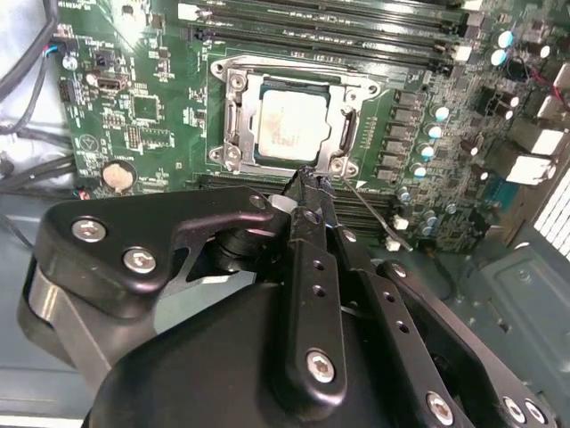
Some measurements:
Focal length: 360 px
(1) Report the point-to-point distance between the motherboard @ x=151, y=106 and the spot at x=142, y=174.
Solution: Best guess: 5.0 cm.
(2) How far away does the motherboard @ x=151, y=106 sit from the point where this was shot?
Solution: About 22.1 cm from the camera.
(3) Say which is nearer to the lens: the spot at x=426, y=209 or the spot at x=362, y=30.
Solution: Closer: the spot at x=362, y=30
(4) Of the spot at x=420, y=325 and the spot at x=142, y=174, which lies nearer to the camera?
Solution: Looks like the spot at x=420, y=325.
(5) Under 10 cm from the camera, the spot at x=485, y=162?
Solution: no
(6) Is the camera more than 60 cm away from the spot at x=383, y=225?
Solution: no
